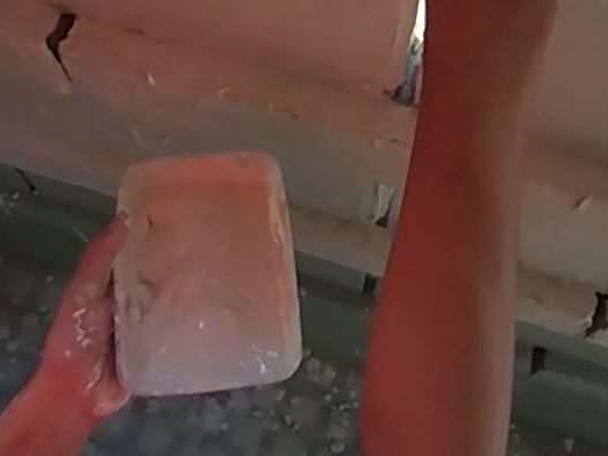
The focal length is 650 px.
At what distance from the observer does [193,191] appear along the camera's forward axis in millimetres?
475

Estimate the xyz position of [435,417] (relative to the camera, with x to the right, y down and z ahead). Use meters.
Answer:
(0.064, 0.092, 0.314)

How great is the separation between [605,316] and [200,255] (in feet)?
1.795

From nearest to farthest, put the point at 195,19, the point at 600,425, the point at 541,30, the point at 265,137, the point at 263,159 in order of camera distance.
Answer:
the point at 541,30
the point at 263,159
the point at 195,19
the point at 265,137
the point at 600,425

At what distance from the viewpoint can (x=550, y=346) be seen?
3.303 ft

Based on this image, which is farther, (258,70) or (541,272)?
(541,272)

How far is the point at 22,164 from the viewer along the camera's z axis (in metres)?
0.927

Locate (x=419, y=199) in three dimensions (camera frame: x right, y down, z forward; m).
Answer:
(0.053, -0.013, 0.298)

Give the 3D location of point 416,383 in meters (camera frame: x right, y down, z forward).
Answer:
(0.056, 0.077, 0.320)

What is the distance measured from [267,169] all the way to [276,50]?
0.132 meters

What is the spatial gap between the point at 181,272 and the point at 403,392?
0.639ft

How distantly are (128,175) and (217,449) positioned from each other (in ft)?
3.791

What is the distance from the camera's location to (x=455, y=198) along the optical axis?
0.293 meters

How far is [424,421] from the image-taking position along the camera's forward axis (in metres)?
0.316

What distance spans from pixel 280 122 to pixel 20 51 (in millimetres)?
260

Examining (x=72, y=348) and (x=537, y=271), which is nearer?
(x=72, y=348)

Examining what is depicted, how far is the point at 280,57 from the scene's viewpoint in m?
0.551

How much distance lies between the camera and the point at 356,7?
1.648 ft

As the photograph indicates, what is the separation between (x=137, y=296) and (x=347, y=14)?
0.268 meters

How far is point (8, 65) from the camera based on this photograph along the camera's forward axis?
65.7 cm

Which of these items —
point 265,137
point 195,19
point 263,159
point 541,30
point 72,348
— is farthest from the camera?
point 265,137

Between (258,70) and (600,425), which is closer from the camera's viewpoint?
(258,70)

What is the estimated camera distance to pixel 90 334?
1.289 ft
